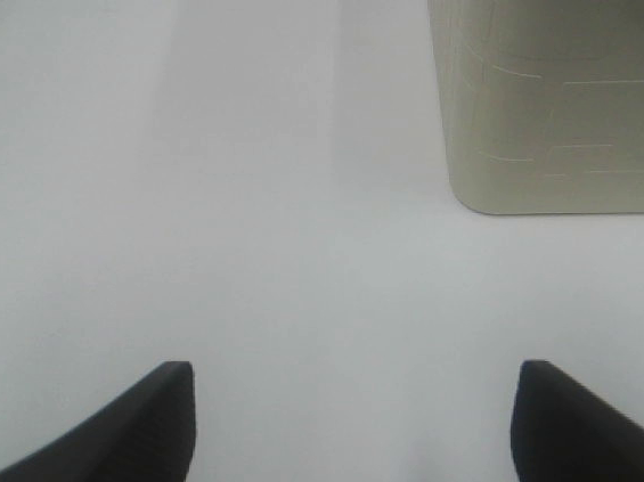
**Question:** How far am I from the beige bin @ [581, 109], measured at the fingertips? [centimeters] Number only.
**Answer:** 25.8

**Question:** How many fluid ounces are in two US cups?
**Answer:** 16 fluid ounces

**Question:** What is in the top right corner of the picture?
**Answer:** It is a beige object with a rounded corner and thin ridges, which looks like a bin or similar container.

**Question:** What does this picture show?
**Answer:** A mostly bare, pale surface with part of a beige, ridged, container-like object at the upper right and two dark gripper fingertips at the bottom corners.

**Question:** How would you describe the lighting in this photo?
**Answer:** Soft and fairly even

